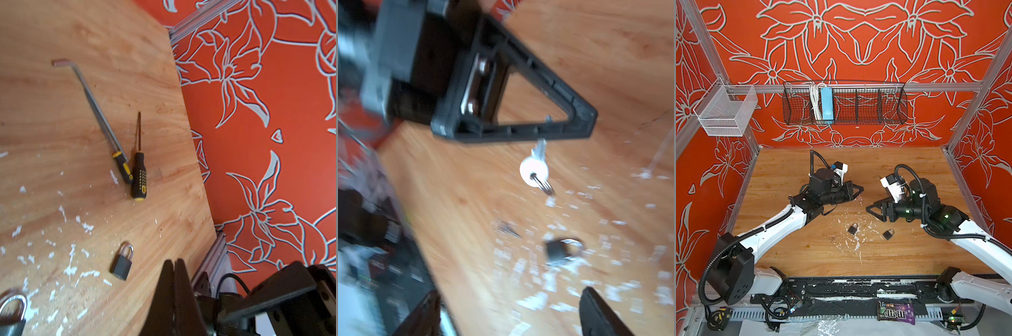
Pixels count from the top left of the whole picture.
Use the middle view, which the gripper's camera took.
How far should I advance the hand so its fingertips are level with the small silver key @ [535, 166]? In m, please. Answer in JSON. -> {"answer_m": 0.06}
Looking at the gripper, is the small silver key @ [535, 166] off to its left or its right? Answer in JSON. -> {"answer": "right"}
